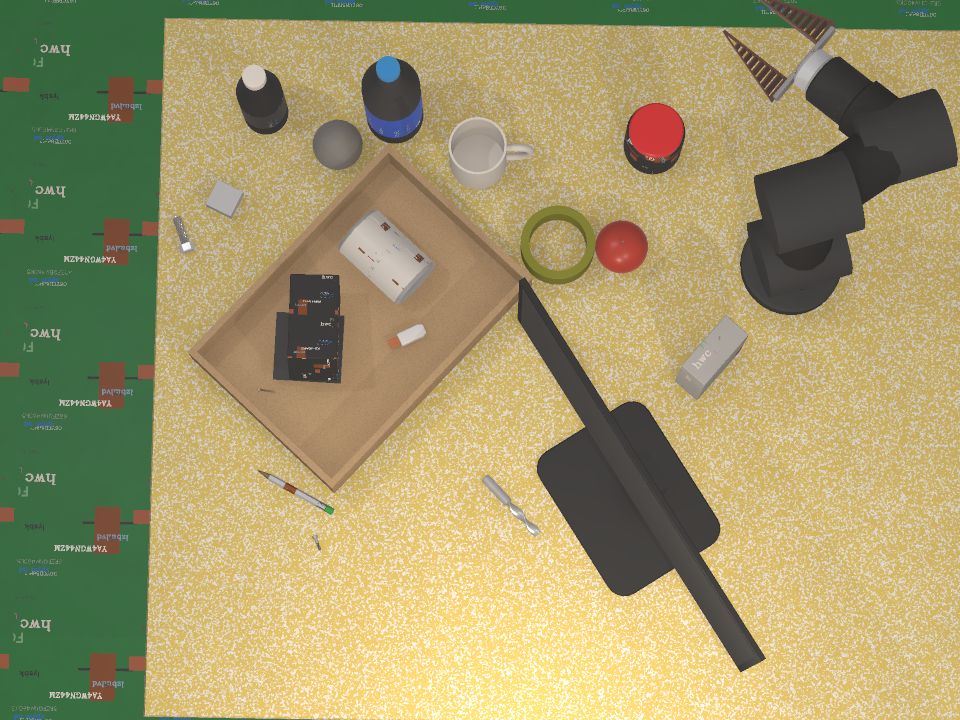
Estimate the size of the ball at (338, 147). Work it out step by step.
Actual size ≈ 6.5 cm
Edge pixels: (338, 120), (338, 169)
Size in the image = 169 - 120 = 49 px
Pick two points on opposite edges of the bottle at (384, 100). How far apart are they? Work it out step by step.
Actual size ≈ 7.3 cm
Edge pixels: (364, 103), (420, 95)
Size in the image = √((420 - 364)² + (103 - 95)²) = 57 px
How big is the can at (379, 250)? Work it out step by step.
Actual size ≈ 11.7 cm
Edge pixels: (353, 226), (418, 286)
Size in the image = √((418 - 353)² + (286 - 226)²) = 88 px
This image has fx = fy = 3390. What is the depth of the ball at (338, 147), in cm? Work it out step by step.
Depth = focal length × actual size / size in the image = 3390 × 6.5 / 49 = 449.7 cm
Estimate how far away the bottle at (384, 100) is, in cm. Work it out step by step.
Depth = focal length × actual size / size in the image = 3390 × 7.3 / 57 = 434.2 cm
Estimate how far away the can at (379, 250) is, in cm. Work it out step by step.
Depth = focal length × actual size / size in the image = 3390 × 11.7 / 88 = 450.7 cm
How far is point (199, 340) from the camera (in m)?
4.43
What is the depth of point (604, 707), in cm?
443.9
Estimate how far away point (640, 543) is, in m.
4.46
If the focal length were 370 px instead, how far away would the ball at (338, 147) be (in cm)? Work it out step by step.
Depth = focal length × actual size / size in the image = 370 × 6.5 / 49 = 49.1 cm
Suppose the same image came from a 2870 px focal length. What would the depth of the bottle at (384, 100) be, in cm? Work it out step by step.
Depth = focal length × actual size / size in the image = 2870 × 7.3 / 57 = 367.6 cm
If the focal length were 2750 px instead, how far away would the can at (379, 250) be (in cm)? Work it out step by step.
Depth = focal length × actual size / size in the image = 2750 × 11.7 / 88 = 365.6 cm
